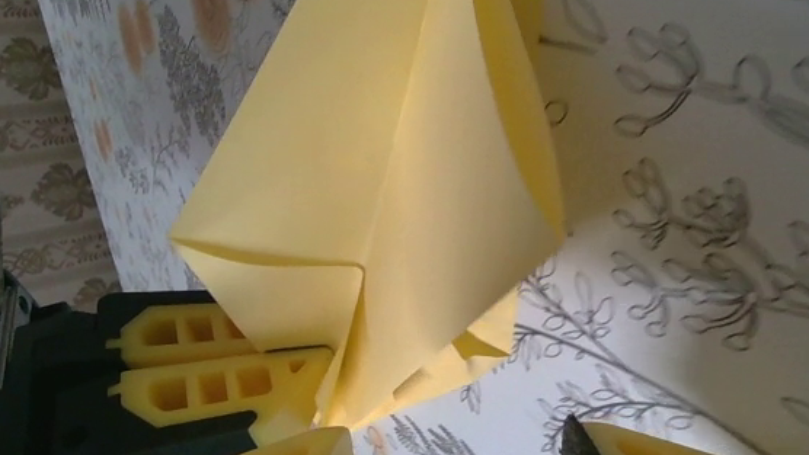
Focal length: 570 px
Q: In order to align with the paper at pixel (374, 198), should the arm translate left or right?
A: left
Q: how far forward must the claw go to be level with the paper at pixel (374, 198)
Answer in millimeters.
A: 57 mm
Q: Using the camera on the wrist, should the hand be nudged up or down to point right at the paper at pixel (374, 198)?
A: up
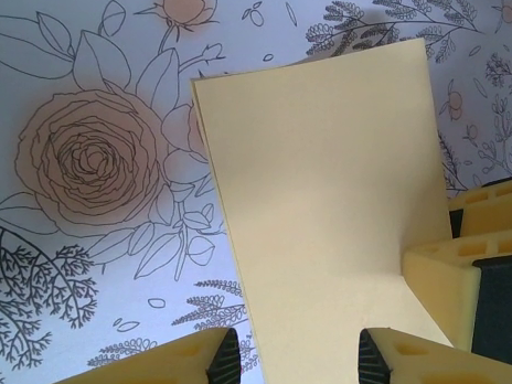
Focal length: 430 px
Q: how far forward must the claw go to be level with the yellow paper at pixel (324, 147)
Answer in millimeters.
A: 80 mm
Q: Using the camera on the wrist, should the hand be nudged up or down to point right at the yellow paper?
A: up
